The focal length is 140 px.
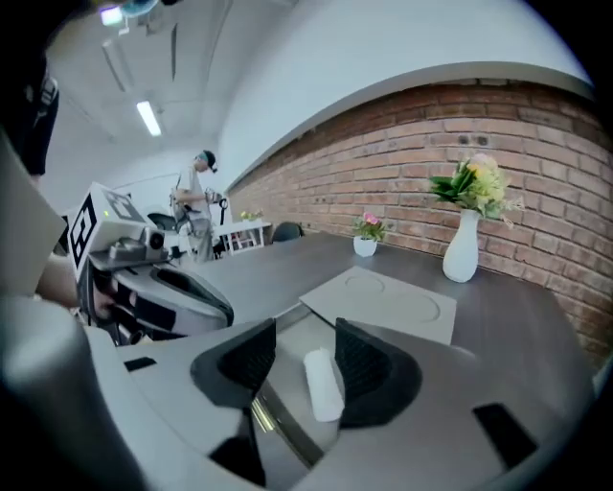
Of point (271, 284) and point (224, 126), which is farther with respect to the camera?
point (224, 126)

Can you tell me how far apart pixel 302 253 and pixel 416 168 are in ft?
1.92

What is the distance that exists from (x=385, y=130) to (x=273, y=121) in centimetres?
83.7

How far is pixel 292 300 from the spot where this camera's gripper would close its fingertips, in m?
0.24

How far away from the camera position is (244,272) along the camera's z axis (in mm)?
479

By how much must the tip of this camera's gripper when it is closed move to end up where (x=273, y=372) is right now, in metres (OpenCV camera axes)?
(-0.041, 0.126, 0.058)

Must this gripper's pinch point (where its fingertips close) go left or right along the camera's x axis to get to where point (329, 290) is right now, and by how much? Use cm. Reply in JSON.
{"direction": "right", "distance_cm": 5.0}

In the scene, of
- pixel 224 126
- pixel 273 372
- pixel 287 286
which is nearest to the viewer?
pixel 273 372

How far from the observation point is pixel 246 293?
1.181 ft

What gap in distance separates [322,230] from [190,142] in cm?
400.7

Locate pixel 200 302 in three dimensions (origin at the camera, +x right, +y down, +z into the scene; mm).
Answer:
(-87, 46, 98)

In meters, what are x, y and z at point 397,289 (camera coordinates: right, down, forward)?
(0.177, 0.084, 0.253)

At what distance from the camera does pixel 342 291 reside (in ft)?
0.89

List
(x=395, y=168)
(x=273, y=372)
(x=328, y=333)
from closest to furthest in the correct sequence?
(x=273, y=372) < (x=328, y=333) < (x=395, y=168)

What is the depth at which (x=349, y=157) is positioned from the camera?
2.187 feet

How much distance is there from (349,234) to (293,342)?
0.68 meters

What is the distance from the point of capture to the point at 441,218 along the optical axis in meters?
0.42

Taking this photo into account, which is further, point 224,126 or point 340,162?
point 224,126

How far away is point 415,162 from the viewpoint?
17.47 inches

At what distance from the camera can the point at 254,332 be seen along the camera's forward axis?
80mm

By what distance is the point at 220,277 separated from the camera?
451mm

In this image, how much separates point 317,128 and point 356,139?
12.24 inches

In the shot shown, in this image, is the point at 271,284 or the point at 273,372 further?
the point at 271,284

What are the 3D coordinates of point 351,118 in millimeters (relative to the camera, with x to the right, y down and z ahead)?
(226, -644, 574)

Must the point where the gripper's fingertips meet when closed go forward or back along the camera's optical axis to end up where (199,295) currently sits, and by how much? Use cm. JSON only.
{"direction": "forward", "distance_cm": 2.2}

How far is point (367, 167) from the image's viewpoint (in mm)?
608

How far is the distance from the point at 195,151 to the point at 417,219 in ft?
14.11
